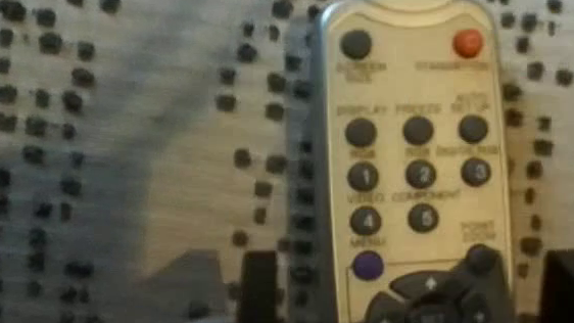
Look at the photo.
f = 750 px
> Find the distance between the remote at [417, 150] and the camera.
From the lens, the remote at [417, 150] is about 18.5 cm away.
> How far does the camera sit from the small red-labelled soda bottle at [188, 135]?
No small red-labelled soda bottle in view, so I can't say.
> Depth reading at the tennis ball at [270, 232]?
No tennis ball in view, so I can't say.
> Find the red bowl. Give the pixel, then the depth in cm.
I can't tell, because I don't see any red bowl.
